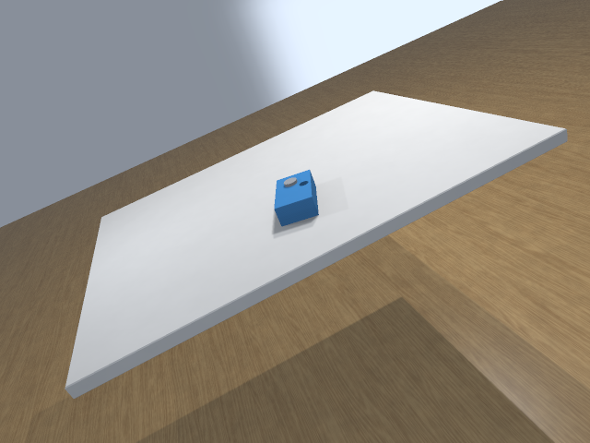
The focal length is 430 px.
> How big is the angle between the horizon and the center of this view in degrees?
approximately 27 deg
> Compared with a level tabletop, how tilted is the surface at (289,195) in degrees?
approximately 0 deg
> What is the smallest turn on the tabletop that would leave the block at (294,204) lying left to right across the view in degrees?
approximately 90 deg
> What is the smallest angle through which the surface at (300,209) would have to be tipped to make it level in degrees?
approximately 90 deg
